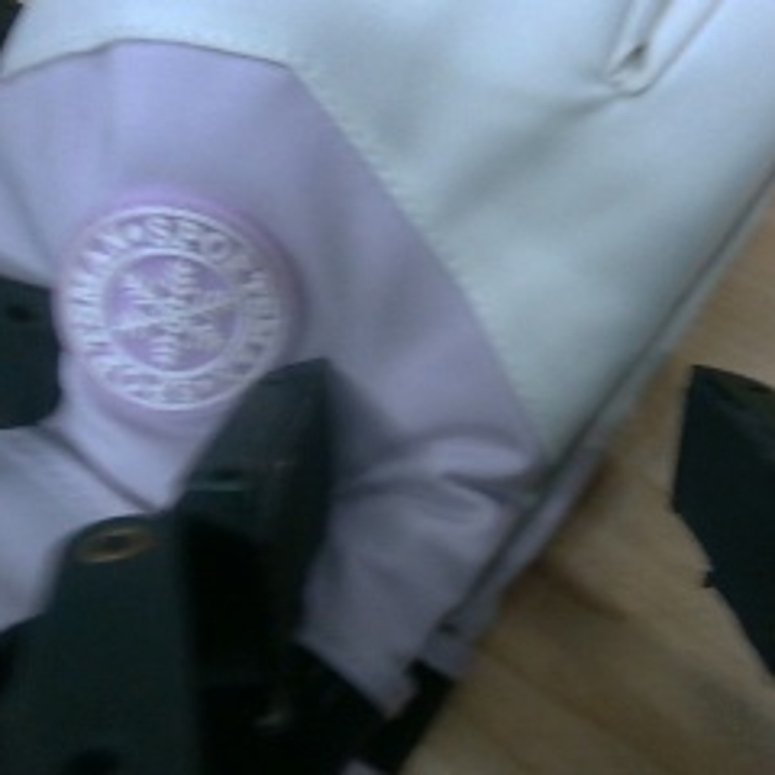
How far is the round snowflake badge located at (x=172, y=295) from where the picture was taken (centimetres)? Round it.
~9 centimetres.
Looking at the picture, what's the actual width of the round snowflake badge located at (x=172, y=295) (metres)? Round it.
~0.03 metres.
